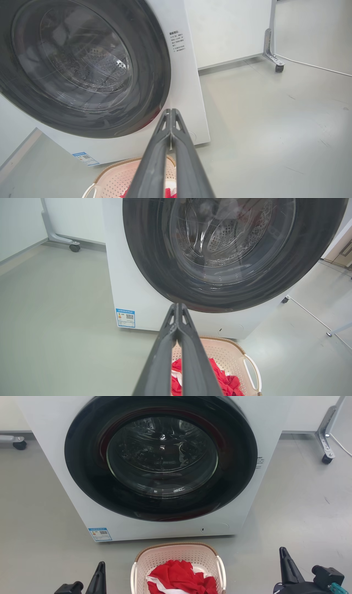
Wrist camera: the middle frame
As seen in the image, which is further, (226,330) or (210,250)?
(226,330)

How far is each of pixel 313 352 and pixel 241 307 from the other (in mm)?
686

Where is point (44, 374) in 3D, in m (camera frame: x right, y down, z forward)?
(-0.414, 0.257, 0.398)

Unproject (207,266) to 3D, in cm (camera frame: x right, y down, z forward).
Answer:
(9.6, -8.1, 40.4)

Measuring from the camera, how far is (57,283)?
693 mm

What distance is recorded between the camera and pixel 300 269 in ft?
1.112

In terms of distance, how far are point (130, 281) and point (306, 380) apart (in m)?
0.867

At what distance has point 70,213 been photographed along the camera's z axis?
32.87 inches

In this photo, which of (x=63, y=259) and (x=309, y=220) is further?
(x=63, y=259)

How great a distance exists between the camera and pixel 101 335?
539mm

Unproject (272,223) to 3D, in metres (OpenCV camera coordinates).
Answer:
(0.243, -0.179, 0.328)

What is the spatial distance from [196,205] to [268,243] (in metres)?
0.219

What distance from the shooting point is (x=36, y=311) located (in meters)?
0.553

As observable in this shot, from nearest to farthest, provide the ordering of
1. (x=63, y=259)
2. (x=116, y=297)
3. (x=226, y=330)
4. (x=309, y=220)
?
(x=309, y=220)
(x=116, y=297)
(x=226, y=330)
(x=63, y=259)

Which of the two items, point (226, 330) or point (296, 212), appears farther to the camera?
point (226, 330)

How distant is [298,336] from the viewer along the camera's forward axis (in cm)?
77.5

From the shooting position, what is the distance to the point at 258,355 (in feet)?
2.038

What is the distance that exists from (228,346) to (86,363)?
0.497m

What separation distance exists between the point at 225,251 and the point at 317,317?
1.145 metres

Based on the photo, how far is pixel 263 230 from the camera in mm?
348

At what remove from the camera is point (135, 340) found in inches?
21.83

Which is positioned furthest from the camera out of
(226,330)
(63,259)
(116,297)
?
(63,259)

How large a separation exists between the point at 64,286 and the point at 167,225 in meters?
0.696
